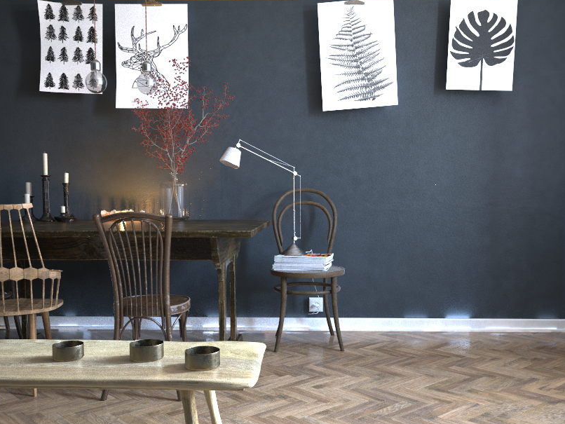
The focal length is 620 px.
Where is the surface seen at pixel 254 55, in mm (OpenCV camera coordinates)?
(-175, -993, 4000)

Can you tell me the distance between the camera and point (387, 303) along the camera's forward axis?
13.1 feet

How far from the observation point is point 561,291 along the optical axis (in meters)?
3.93

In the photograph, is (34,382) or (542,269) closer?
(34,382)

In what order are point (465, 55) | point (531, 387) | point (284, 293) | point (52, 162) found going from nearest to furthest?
point (531, 387)
point (284, 293)
point (465, 55)
point (52, 162)

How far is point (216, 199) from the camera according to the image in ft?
13.3

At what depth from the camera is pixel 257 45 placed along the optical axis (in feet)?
13.1

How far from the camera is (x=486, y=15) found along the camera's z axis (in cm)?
380

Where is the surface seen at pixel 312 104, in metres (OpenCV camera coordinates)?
(0.19, -0.68, 3.99)

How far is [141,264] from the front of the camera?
4090 millimetres

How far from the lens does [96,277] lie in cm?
411

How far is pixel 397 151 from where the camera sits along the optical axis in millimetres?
3965

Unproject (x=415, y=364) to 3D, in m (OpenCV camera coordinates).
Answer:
(0.69, 0.79, 3.18)

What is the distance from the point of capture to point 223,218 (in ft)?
13.3

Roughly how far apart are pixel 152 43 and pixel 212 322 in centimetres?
181

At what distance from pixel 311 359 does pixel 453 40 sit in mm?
2103

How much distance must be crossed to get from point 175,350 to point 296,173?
239cm

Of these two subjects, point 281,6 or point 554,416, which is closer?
point 554,416

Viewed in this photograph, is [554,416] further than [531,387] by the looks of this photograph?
No

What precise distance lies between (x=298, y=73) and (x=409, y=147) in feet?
2.79

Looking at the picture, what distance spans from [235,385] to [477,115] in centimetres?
320

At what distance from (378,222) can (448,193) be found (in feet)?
1.58

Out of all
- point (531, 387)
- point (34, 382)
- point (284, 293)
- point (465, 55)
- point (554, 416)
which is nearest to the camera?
point (34, 382)
